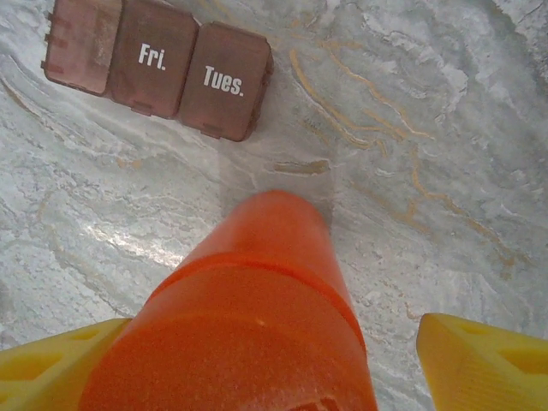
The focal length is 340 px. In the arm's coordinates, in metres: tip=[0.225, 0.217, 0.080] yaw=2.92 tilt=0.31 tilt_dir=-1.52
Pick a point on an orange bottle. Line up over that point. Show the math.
Orange bottle: at (265, 257)
Going straight down, the gripper lands at: (289, 260)
Gap right in the image ~ -0.001 m
Gap up in the image ~ 0.027 m
Image right, in the arm's axes = (cos(yaw), sin(yaw)) = (cos(2.92), sin(2.92)) = (-0.976, 0.220)
Image up, in the arm's axes = (-sin(yaw), cos(yaw)) = (-0.220, -0.976)
Move = gap right * image right + gap up * image up = -0.001 * (-0.976, 0.220) + 0.027 * (-0.220, -0.976) = (-0.005, -0.027) m
Target = tip + move = (0.225, 0.217) + (-0.005, -0.027) = (0.220, 0.190) m
Length of the move = sqrt((-0.005)**2 + (-0.027)**2) = 0.027 m
Lined up before the move (within 0.02 m)? 0.027 >= 0.02, so no
